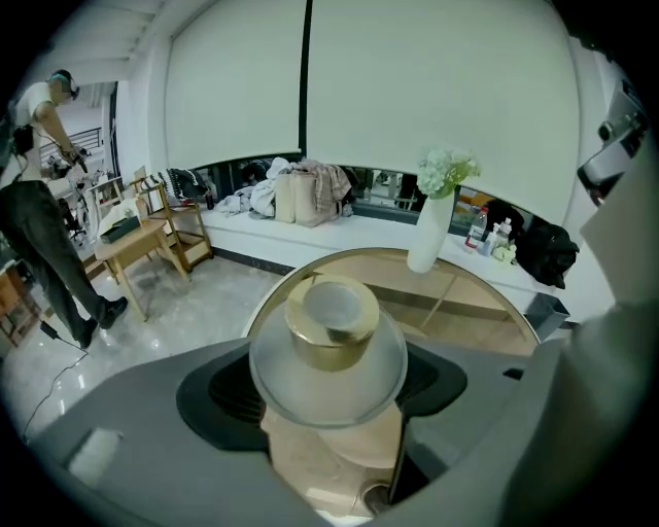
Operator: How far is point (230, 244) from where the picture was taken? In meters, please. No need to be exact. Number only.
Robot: 1.08
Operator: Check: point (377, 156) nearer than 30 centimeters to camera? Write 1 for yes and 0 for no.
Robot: 0
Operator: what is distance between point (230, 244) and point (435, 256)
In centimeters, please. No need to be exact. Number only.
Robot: 127
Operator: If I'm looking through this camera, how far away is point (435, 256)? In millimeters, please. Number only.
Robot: 331
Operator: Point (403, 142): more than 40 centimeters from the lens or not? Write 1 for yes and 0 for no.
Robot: 1
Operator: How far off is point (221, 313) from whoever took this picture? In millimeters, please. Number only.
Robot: 761
